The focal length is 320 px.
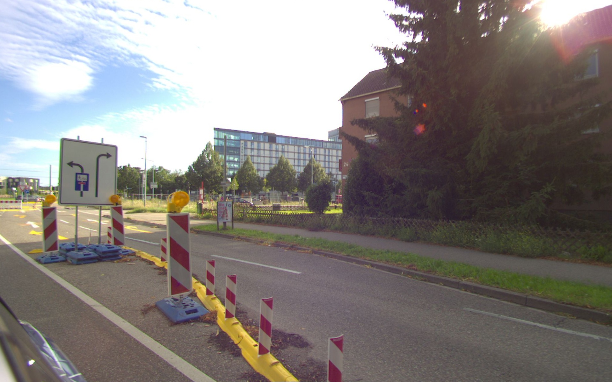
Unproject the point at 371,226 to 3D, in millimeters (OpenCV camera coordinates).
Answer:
(2609, 1332, 11775)

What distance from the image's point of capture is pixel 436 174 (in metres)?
11.6

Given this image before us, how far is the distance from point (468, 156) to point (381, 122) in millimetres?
4964

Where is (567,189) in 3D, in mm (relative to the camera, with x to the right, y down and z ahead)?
(9287, -13, 11088)

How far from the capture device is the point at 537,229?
798cm

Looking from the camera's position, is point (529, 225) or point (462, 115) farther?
point (462, 115)

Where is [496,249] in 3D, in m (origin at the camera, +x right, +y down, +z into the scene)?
(5.00, 1.49, 8.16)

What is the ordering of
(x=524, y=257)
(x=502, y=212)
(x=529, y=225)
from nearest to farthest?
(x=524, y=257) → (x=529, y=225) → (x=502, y=212)

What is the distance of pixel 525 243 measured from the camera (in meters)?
7.85

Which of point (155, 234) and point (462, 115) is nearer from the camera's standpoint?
point (462, 115)

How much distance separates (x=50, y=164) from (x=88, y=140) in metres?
1.03

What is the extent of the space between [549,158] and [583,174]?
3.48 ft

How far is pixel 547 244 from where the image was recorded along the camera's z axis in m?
7.59

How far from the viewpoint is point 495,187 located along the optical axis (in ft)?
40.7

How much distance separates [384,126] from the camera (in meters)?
14.0

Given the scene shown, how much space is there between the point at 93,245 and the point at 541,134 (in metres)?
13.3

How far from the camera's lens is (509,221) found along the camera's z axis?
374 inches

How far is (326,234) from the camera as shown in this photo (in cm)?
1236

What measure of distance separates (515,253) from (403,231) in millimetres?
3339

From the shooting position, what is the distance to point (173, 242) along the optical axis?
10.7 metres

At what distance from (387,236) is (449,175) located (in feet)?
11.4

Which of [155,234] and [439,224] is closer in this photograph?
[439,224]

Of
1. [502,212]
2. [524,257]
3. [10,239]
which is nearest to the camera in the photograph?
[524,257]
